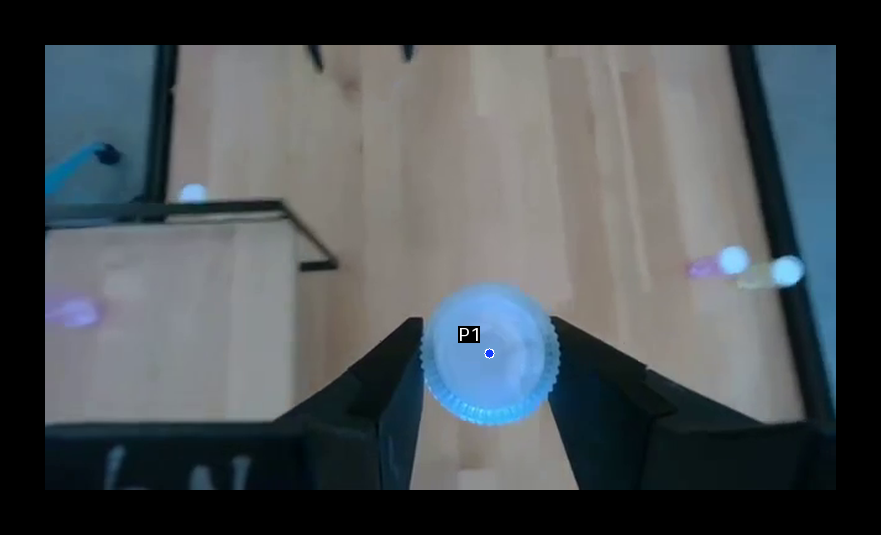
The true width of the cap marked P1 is 30 mm.
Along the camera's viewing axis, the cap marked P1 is 86 mm out.
